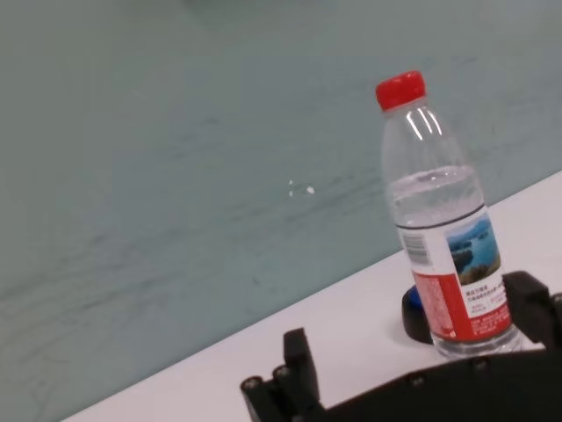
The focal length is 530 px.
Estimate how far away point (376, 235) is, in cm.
69.3
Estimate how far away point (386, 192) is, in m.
0.38
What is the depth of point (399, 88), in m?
0.35
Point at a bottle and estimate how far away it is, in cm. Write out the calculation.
Position in the image: (434, 191)
Opposite edges: (398, 231), (484, 204)
Span in pixels = √((484 − 398)² + (231 − 204)²) = 90 px
Actual span ≈ 6.0 cm
Distance = focal length × actual span ÷ span in pixels = 530 × 6.0 ÷ 90 = 35.3 cm
